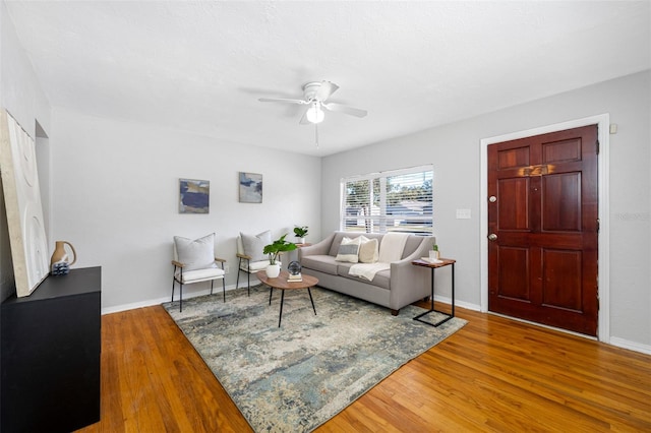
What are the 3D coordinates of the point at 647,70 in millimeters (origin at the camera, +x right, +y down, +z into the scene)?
(2847, -1291, 2395)

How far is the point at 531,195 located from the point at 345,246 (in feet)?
8.09

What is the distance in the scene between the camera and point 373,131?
409cm

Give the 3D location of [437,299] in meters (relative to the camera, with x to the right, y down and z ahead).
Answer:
(1.61, 1.19, 3.88)

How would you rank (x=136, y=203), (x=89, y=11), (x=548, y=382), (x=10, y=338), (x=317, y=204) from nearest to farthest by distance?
(x=10, y=338), (x=89, y=11), (x=548, y=382), (x=136, y=203), (x=317, y=204)

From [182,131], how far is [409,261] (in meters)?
3.71

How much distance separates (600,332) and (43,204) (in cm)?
585

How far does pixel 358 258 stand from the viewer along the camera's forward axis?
13.5 feet

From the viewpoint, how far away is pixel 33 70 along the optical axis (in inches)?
91.3

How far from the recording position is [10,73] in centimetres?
176

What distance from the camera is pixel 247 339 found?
266 cm

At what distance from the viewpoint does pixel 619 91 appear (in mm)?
2529

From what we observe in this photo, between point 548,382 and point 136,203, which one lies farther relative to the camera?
point 136,203

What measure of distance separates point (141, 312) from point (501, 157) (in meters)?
4.91

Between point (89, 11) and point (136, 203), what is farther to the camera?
point (136, 203)

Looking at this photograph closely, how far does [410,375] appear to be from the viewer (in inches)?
82.8

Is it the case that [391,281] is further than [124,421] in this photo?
Yes

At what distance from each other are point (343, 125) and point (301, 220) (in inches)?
90.0

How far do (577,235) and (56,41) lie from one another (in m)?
4.81

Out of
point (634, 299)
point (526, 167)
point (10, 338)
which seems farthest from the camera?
point (526, 167)

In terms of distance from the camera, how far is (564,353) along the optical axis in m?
2.42

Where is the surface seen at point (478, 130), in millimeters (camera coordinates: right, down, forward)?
(1959, -1100, 3465)

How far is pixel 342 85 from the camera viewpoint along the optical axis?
2.63 metres
